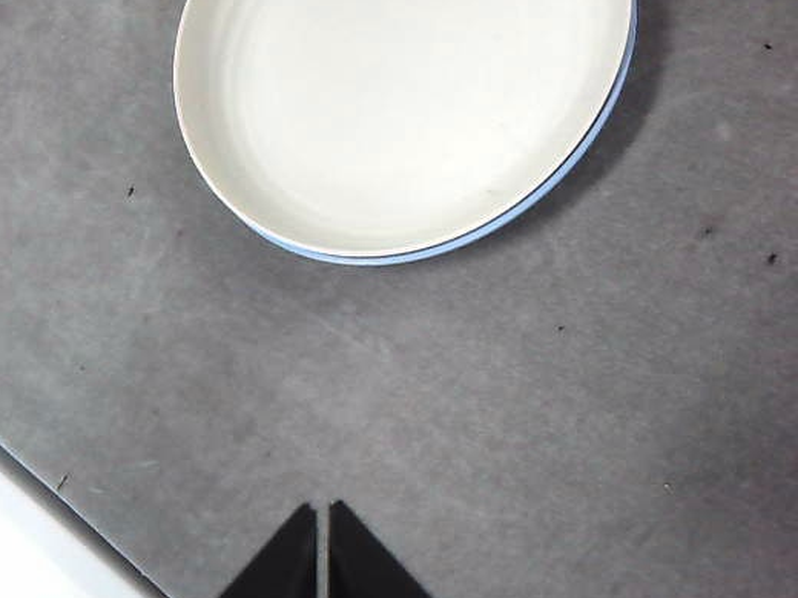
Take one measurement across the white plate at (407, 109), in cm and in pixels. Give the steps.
Real size: about 19.1 cm
Edge pixels: (180, 130), (600, 130)
Size in pixels = 600 - 180 = 420 px
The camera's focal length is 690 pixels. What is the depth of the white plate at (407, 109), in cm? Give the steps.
Distance from the camera = focal length * real size / size in pixels = 690 * 19.1 / 420 = 31.4 cm
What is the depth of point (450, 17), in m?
0.323
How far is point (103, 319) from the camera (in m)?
0.365
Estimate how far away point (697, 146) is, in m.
0.277
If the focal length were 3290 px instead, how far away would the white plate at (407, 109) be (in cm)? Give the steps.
Distance from the camera = focal length * real size / size in pixels = 3290 * 19.1 / 420 = 149.6 cm
